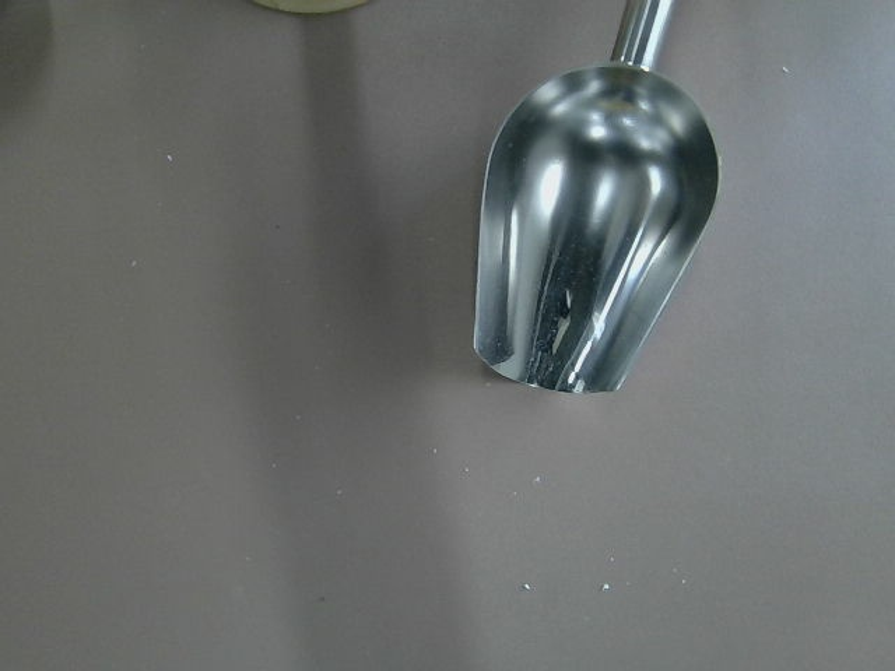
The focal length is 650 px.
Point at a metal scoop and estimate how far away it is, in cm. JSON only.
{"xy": [602, 182], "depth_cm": 28.6}
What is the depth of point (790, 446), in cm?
31.5
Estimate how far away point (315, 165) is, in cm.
32.3
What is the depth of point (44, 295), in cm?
33.9
